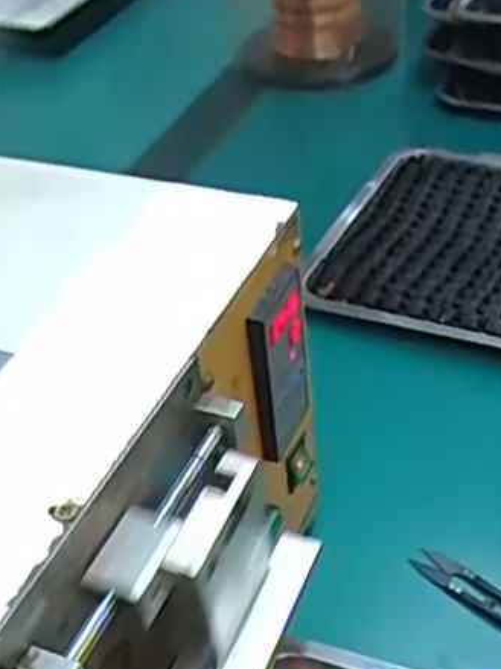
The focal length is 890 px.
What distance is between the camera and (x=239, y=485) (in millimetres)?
348

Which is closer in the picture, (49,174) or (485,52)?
(49,174)

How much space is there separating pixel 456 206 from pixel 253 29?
0.453 metres

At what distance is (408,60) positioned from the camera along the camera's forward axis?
42.42 inches

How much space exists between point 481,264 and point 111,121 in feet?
2.394

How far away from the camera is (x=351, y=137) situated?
1.176 meters

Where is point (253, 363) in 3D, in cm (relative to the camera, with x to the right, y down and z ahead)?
(0.2, 1.5, 43.7)

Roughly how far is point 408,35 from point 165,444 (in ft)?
2.931

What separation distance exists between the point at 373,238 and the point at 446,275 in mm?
82

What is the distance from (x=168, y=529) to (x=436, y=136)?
0.852 m

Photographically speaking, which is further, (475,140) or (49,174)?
(475,140)

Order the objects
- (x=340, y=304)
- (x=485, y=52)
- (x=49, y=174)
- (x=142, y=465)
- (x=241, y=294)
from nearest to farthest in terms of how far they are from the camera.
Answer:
(x=142, y=465), (x=241, y=294), (x=49, y=174), (x=340, y=304), (x=485, y=52)

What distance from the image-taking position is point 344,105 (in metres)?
1.154

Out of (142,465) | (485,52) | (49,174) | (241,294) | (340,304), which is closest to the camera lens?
(142,465)

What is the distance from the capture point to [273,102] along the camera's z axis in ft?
3.998

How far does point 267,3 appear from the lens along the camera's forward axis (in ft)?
3.856

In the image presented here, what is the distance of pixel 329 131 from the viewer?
3.914 feet

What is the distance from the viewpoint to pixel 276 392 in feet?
1.526

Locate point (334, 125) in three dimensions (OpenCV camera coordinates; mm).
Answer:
(107, -256, 1181)

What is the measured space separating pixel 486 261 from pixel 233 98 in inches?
22.33

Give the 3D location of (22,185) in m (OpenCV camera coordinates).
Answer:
(-0.124, -0.078, 0.512)

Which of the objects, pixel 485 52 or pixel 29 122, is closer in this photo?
pixel 485 52

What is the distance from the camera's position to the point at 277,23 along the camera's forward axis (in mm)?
1182
